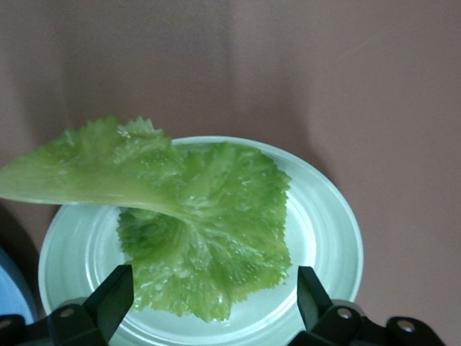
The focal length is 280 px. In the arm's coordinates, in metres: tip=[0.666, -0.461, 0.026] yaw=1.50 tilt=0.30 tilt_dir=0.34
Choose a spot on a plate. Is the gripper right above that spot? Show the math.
Plate: pixel (81, 254)
Where the gripper would land: (213, 266)
Error right in the picture ≈ -0.079 m
Error up in the picture ≈ 0.015 m
Picture right, in the arm's axes = (cos(yaw), sin(yaw)) = (cos(1.50), sin(1.50)) = (0.071, 0.997)
Picture up, in the arm's axes = (-sin(yaw), cos(yaw)) = (-0.997, 0.071)
Move = error right × picture right + error up × picture up = -0.079 × (0.071, 0.997) + 0.015 × (-0.997, 0.071) = (-0.021, -0.078) m
Goal = tip + move = (0.666, -0.461) + (-0.021, -0.078) = (0.645, -0.539) m
Distance to move = √((-0.021)² + (-0.078)²) = 0.081 m
Lined up (within 0.02 m)? 0.081 ≥ 0.02, so no
